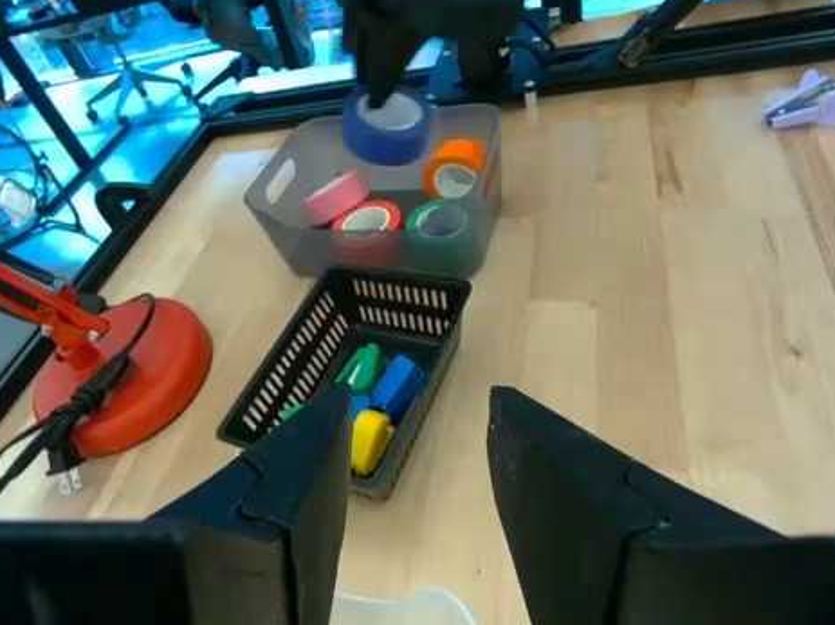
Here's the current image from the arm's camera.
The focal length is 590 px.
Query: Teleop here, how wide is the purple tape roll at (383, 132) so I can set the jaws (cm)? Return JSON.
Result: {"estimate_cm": 5.9}
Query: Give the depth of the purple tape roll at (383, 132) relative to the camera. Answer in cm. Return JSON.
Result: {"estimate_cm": 40.1}
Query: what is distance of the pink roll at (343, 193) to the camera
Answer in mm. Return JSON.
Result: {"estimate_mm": 518}
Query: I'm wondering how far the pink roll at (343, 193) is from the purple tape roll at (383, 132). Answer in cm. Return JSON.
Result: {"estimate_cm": 12.2}
